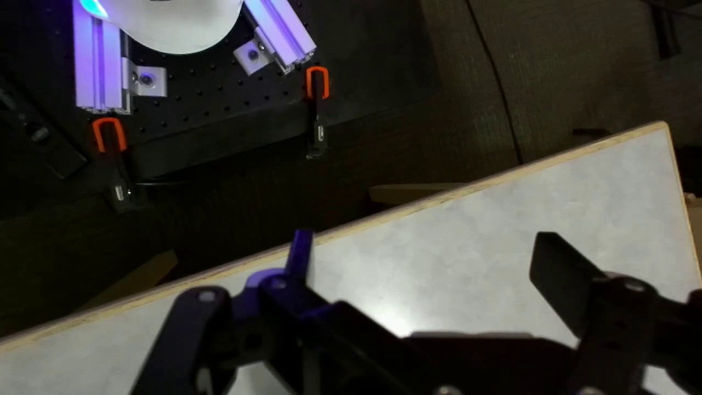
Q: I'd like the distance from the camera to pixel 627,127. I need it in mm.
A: 1521 millimetres
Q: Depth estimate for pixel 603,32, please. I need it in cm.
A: 147.4 centimetres
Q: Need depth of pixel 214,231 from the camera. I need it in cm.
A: 122.9 centimetres
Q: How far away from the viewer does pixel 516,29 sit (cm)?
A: 140.0 centimetres
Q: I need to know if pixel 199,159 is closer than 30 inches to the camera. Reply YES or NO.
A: YES
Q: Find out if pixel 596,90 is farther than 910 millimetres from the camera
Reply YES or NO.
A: YES
